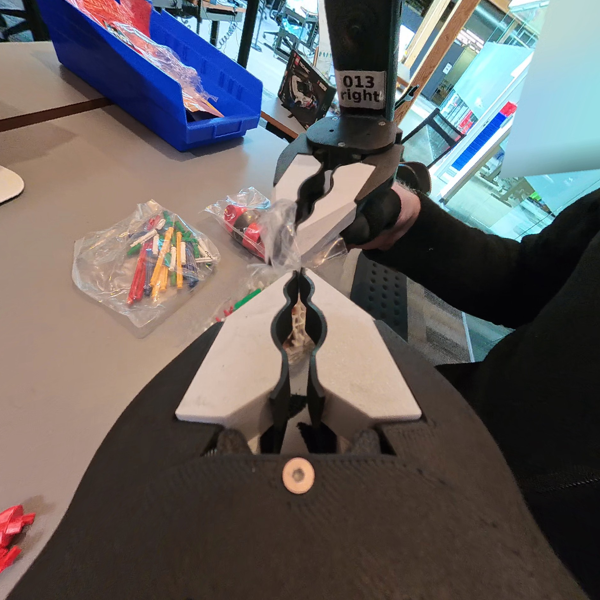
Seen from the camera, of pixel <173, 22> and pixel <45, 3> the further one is pixel <173, 22>.
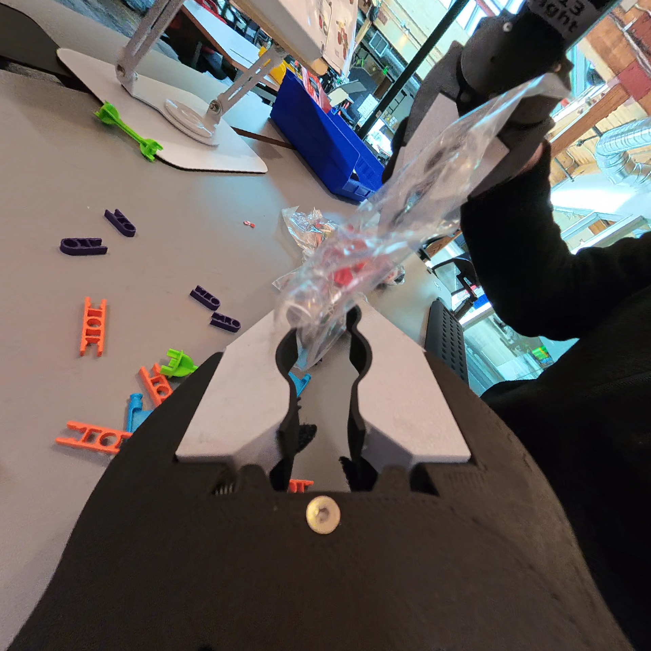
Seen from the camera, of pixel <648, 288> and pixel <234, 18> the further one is pixel <234, 18>.
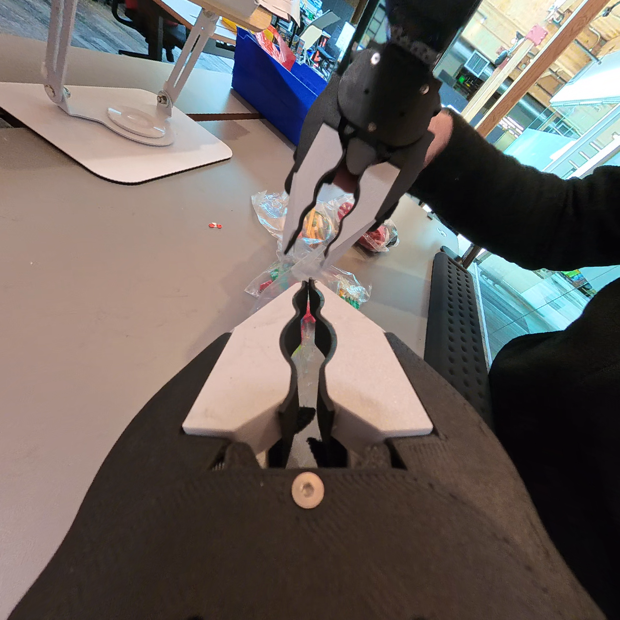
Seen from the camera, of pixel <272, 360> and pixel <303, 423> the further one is pixel <303, 423>.
